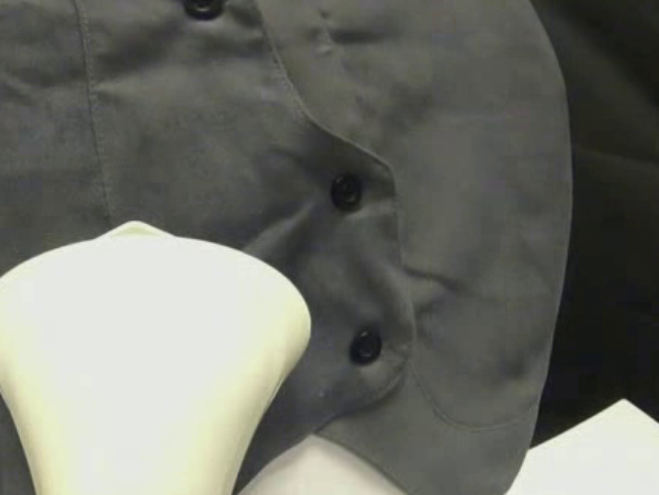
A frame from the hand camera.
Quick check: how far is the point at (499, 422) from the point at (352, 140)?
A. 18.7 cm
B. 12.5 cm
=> A.
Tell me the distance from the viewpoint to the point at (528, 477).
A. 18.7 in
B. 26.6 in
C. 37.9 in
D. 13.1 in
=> B.
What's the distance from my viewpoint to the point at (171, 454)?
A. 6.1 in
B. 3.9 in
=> B.
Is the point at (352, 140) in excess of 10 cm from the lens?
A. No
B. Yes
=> B.
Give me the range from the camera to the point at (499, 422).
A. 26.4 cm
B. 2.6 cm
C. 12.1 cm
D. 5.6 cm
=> A.
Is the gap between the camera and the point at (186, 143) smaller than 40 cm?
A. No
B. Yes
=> B.
